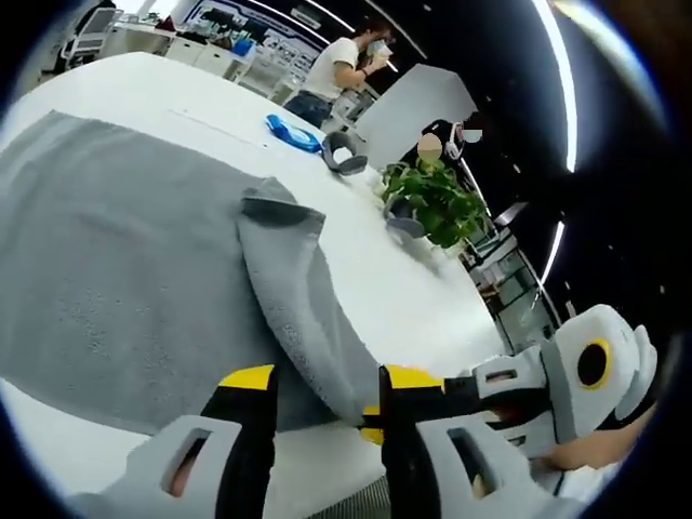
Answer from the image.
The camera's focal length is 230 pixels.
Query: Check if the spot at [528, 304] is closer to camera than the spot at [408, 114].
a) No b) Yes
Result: a
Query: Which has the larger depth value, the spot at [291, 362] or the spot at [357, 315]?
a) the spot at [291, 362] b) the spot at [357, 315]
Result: b
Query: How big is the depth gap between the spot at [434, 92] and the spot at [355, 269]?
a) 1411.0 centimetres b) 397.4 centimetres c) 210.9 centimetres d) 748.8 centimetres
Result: c
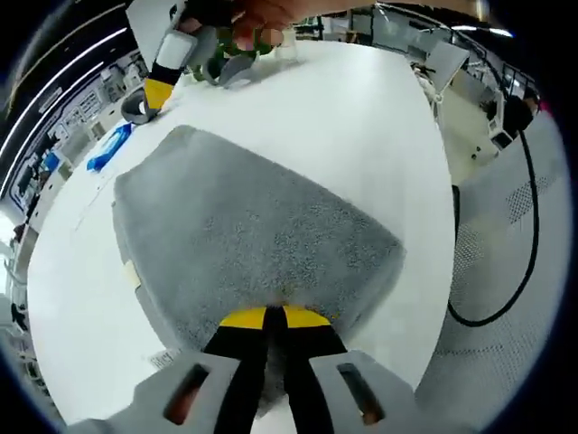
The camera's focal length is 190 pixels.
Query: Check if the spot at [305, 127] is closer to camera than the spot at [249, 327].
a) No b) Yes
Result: a
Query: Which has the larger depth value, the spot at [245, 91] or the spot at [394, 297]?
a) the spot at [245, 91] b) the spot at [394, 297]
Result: a
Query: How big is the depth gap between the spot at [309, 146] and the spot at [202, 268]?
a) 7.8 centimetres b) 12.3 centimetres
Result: a
